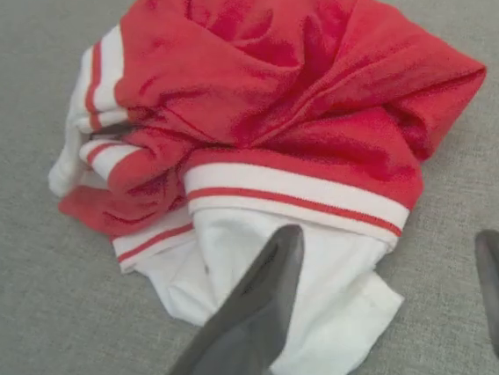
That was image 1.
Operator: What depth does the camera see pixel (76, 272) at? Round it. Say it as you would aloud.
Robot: nine inches
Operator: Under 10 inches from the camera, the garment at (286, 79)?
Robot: yes
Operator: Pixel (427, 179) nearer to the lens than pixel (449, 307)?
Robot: no
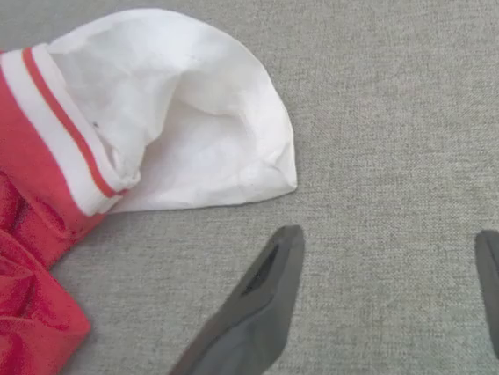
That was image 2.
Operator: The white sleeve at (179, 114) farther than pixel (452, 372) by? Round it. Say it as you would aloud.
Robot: three inches
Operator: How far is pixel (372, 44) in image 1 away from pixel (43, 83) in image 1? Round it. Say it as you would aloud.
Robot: nine inches
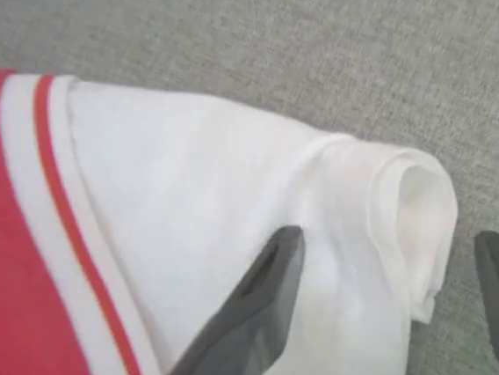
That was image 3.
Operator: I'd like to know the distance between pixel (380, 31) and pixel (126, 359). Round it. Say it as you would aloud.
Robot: four inches
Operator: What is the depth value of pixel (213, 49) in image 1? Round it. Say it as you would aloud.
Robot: seven inches
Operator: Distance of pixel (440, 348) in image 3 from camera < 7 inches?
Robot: yes
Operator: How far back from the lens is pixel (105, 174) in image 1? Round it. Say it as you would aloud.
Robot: seven inches
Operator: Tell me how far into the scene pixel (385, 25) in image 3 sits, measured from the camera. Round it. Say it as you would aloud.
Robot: five inches
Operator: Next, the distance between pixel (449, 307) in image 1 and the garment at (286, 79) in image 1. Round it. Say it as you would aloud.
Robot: four inches
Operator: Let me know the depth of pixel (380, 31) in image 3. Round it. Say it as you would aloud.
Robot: five inches
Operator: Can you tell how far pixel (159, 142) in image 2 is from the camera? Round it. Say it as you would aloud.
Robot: seven inches
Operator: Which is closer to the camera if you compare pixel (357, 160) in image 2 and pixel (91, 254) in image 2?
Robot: pixel (357, 160) in image 2
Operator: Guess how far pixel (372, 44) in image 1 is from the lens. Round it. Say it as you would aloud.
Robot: six inches
